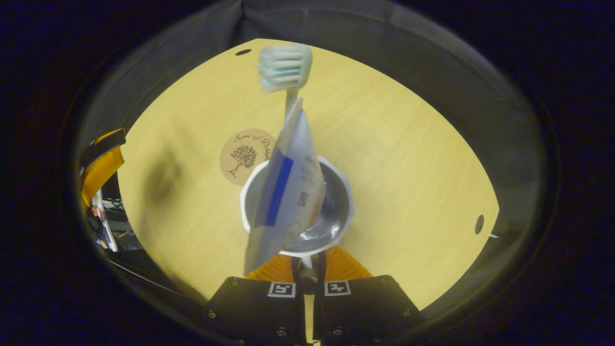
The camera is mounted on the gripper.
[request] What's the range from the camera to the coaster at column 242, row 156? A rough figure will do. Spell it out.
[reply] twenty-one centimetres
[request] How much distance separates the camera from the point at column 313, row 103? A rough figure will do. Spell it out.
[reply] twenty-two centimetres
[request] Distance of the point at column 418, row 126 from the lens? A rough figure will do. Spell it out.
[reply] twenty-one centimetres
